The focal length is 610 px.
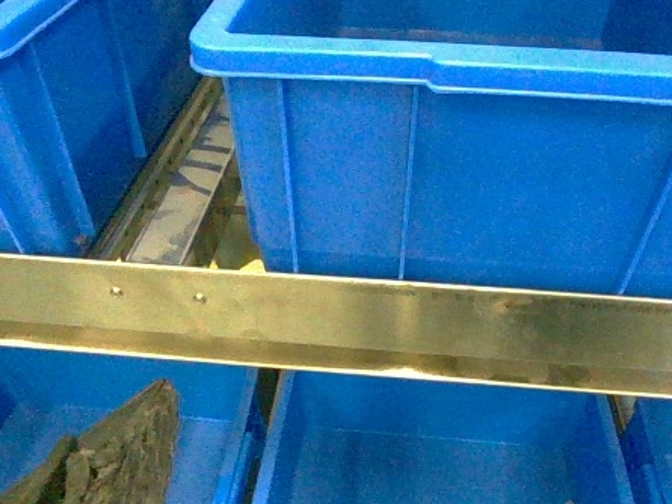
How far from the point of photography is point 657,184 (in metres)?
0.311

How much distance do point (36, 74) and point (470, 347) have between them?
0.980 ft

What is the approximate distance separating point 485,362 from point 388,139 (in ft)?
0.526

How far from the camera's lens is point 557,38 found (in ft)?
2.358

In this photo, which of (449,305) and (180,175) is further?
(180,175)

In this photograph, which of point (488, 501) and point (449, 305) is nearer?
point (449, 305)

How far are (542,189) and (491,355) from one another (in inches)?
4.49

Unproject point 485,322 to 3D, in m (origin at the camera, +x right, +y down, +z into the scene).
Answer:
(0.090, 0.042, 0.357)

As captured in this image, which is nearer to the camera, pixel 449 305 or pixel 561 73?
pixel 561 73

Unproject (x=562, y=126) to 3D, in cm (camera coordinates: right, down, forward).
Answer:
(11.0, -6.1, 28.9)

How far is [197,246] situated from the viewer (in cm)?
42.0

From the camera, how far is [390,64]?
278 mm

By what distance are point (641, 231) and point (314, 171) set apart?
186mm

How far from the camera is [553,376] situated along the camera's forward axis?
37.5cm

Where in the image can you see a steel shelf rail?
[381, 325]

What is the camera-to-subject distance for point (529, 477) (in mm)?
843

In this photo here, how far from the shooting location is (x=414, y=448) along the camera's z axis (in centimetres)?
87.4

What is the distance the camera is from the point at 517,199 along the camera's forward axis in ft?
1.066
